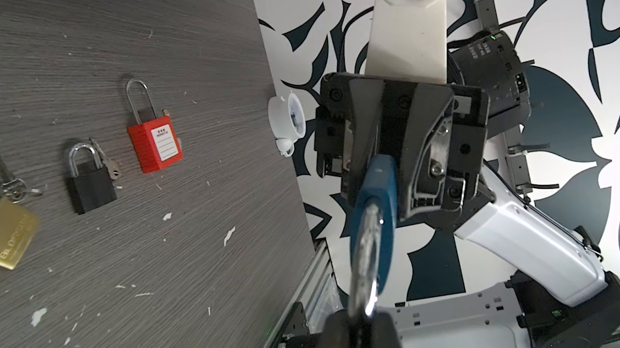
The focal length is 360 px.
**Question:** If the red padlock @ (159, 148) switched sides relative to the gripper, would it end up on the camera's right?
**Answer:** yes

**Question:** If this photo were flipped top-to-bottom, on which side of centre would the black padlock @ (91, 191) be: left or right?
**Answer:** left

**Question:** To get the red padlock @ (159, 148) out of the picture by the shortest sideways route, do I slide it left or right?
**Answer:** left

**Question:** To spot the black padlock @ (91, 191) near the beginning of an edge-to-edge sweep of the photo, should the sweep begin at the left or right edge?
**Answer:** left

